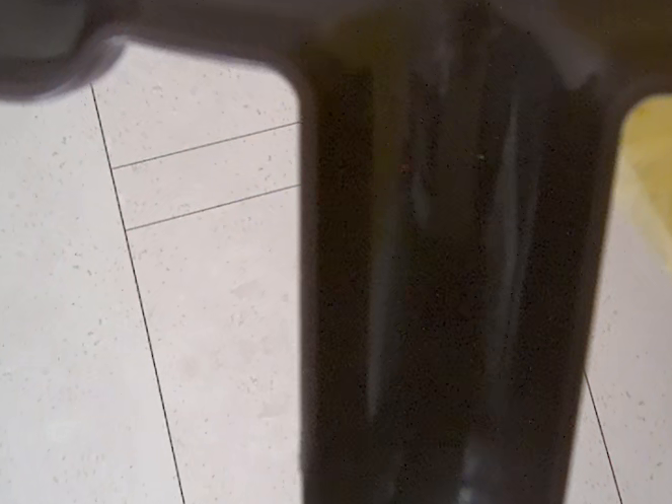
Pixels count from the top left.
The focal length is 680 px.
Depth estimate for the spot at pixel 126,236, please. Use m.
Around 0.443m.
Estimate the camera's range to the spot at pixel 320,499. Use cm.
7.8cm.
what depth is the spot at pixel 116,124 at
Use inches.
I'd estimate 17.6in.
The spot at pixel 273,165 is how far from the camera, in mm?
Roughly 443mm.
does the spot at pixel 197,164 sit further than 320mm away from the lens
Yes
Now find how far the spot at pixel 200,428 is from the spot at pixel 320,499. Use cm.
The distance is about 37.1cm.
